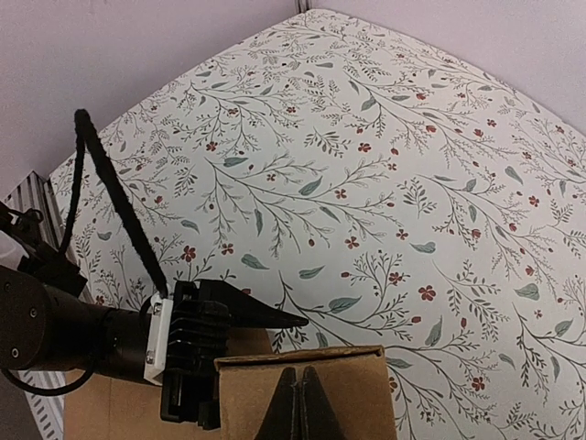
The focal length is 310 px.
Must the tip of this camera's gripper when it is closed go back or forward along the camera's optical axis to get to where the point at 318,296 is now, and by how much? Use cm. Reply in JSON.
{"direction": "forward", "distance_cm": 20.1}

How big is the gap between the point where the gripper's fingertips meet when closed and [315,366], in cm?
0.7

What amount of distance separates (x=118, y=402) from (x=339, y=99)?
0.480 meters

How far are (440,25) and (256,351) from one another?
608mm

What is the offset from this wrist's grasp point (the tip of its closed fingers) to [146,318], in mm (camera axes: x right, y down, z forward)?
(-107, 19, 105)

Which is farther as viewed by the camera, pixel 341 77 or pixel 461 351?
pixel 341 77

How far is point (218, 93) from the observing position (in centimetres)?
48.6

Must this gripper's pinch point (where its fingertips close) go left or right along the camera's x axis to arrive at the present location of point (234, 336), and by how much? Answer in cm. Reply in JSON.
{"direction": "left", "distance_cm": 5.6}

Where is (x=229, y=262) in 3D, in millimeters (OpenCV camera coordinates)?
(-69, 47, 324)

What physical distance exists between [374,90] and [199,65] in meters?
0.350

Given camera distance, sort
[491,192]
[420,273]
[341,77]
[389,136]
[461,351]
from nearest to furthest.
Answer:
[461,351] → [420,273] → [491,192] → [389,136] → [341,77]

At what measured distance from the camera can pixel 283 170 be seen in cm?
38.0

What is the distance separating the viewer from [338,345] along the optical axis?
0.876 feet

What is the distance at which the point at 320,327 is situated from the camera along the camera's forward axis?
27.8 centimetres

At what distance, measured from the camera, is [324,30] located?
0.574 metres

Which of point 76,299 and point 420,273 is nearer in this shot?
point 76,299

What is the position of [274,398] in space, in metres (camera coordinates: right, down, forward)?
(-0.005, 0.047, 0.073)

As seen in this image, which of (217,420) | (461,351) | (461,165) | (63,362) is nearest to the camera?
(63,362)

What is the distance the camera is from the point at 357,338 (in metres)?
0.268

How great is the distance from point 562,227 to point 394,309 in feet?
0.829

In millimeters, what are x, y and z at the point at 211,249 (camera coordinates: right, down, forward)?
(-90, 34, 334)

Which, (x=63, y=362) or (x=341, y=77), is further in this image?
(x=341, y=77)

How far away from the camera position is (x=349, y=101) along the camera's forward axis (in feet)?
1.436

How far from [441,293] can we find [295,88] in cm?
36.8

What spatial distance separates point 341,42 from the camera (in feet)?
1.766

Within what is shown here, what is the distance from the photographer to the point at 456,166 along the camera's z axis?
35.5 cm

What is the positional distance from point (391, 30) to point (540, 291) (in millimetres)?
560
